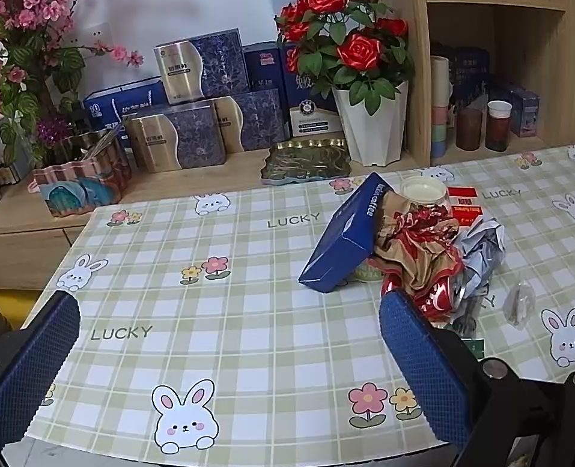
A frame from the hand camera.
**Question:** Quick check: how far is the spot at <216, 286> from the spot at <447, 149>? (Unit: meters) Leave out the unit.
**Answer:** 0.666

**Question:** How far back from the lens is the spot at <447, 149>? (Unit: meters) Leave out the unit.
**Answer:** 0.858

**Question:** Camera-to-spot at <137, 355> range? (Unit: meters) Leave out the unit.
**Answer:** 0.438

